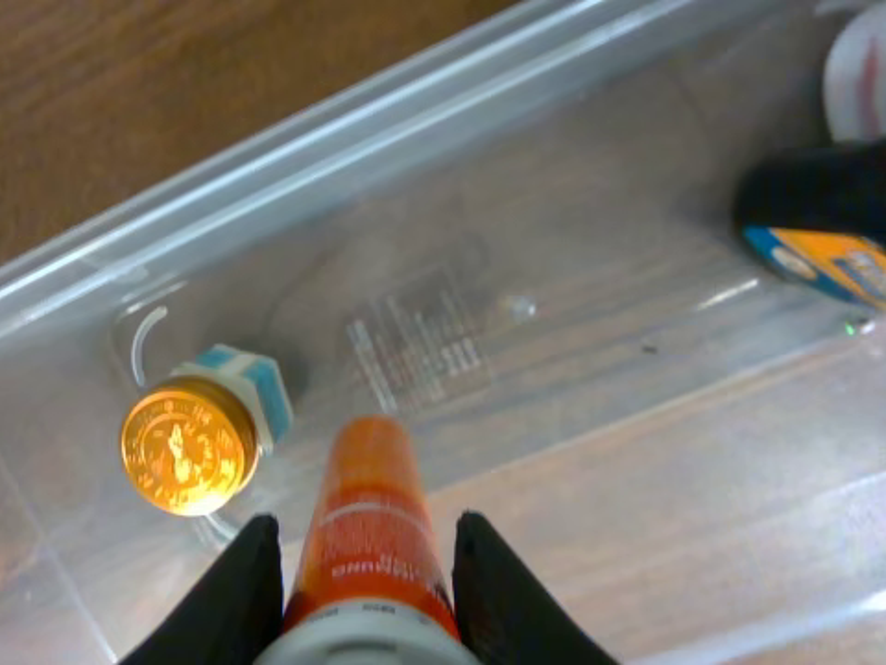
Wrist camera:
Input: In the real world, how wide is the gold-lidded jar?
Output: 4.0 centimeters
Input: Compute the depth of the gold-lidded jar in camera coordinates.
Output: 16.9 centimeters
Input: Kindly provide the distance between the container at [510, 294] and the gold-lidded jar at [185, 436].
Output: 11.8 centimeters
